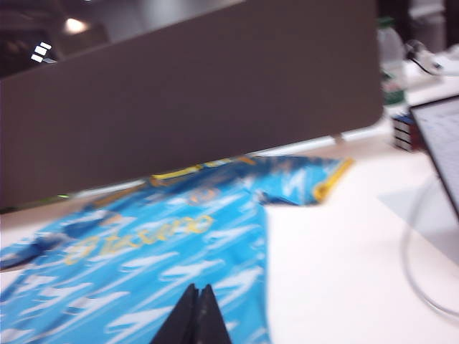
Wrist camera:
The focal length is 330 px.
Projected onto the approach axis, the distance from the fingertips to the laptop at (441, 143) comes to 10.9 in.
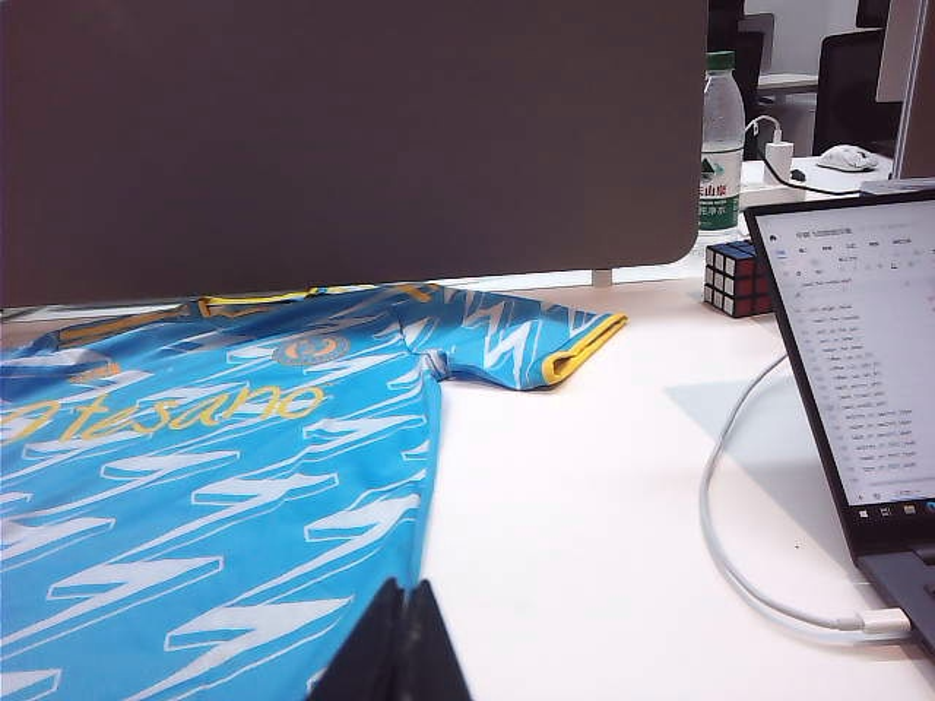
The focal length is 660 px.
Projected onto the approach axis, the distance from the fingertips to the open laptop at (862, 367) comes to 9.7 in.
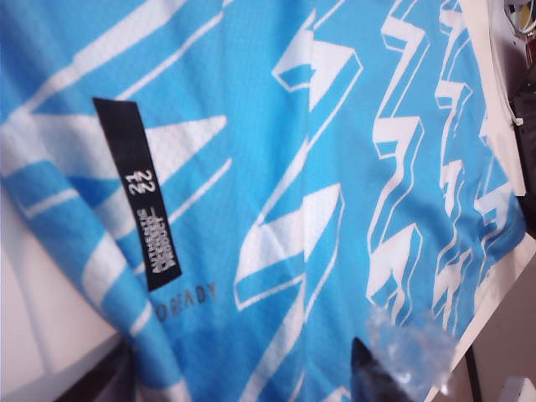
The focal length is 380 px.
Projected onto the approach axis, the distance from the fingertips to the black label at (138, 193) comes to 0.7 in.
